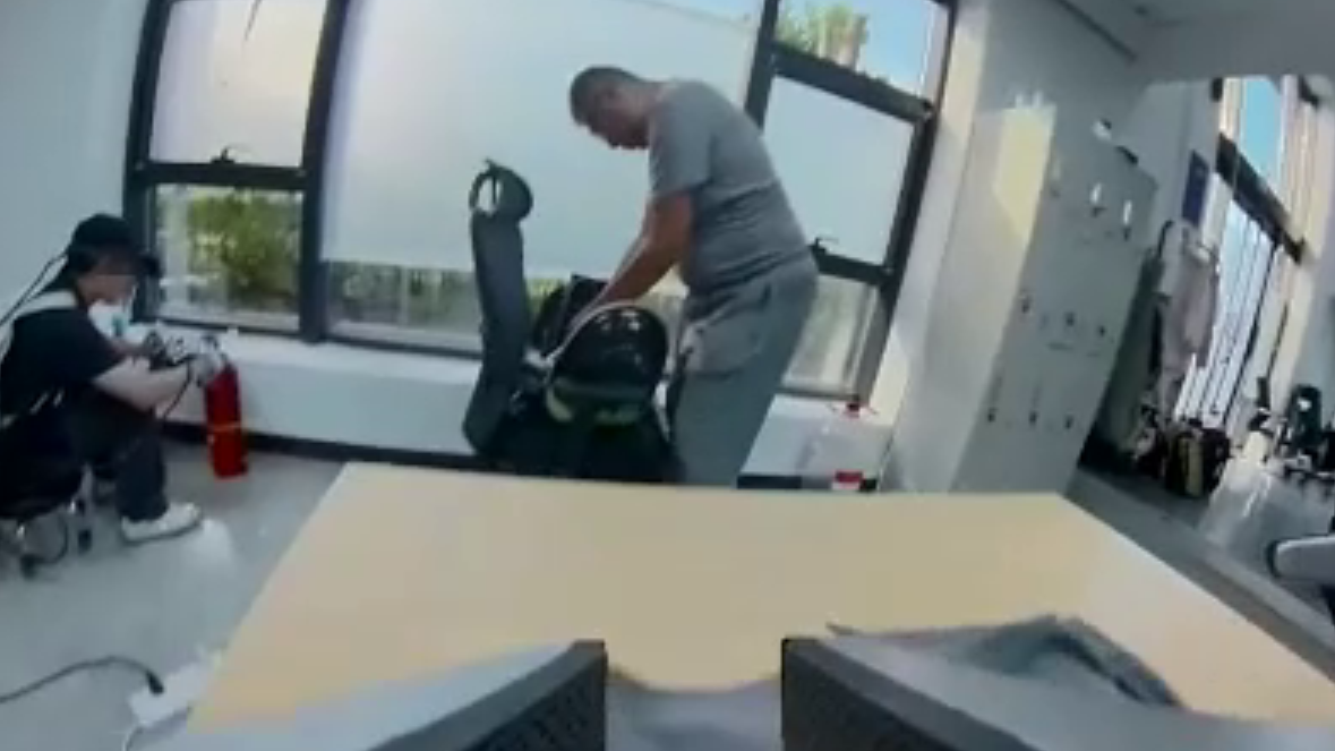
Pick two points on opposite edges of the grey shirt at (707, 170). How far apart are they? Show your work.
Actual span: about 50.2 cm
Opposite edges: (673, 87), (753, 278)
Apparent span = sqrt((753 - 673)^2 + (278 - 87)^2) = 207 px
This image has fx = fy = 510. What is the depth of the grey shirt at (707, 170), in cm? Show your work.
Depth = focal length * actual span / apparent span = 510 * 50.2 / 207 = 123.7 cm
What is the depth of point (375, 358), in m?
1.835
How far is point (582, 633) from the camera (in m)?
0.329
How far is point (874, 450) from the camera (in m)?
2.239
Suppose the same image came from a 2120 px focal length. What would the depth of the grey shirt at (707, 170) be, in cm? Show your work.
Depth = focal length * actual span / apparent span = 2120 * 50.2 / 207 = 514.1 cm
